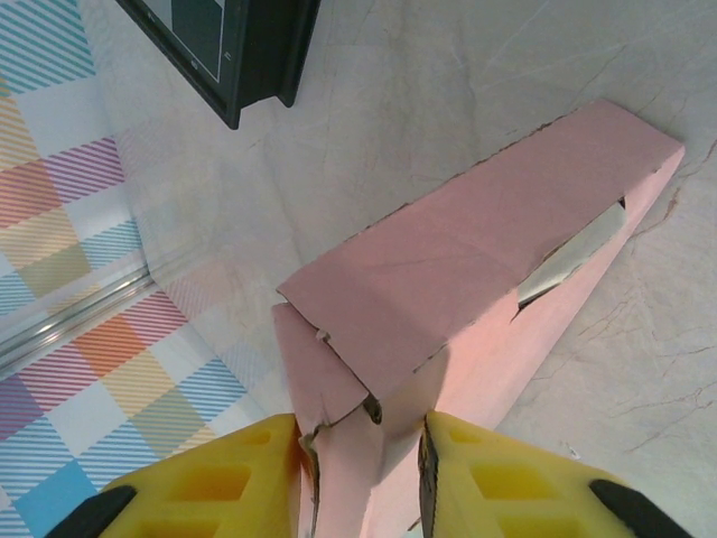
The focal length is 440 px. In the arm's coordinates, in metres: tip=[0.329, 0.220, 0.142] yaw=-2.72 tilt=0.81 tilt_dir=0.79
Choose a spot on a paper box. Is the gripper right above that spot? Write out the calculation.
Paper box: pixel (437, 311)
Where the gripper would land: (360, 436)
Gap right in the picture ≈ 0.002 m
Gap up in the picture ≈ 0.023 m
Picture right, in the arm's axes = (cos(yaw), sin(yaw)) = (cos(-2.72), sin(-2.72)) = (-0.912, -0.409)
Picture up, in the arm's axes = (-sin(yaw), cos(yaw)) = (0.409, -0.912)
Move = gap right × picture right + gap up × picture up = 0.002 × (-0.912, -0.409) + 0.023 × (0.409, -0.912) = (0.008, -0.022) m
Goal = tip + move = (0.329, 0.220) + (0.008, -0.022) = (0.337, 0.198) m
Distance to move = √(0.008² + (-0.022)²) = 0.023 m
Lined up (within 0.02 m)? 0.023 ≥ 0.02, so no
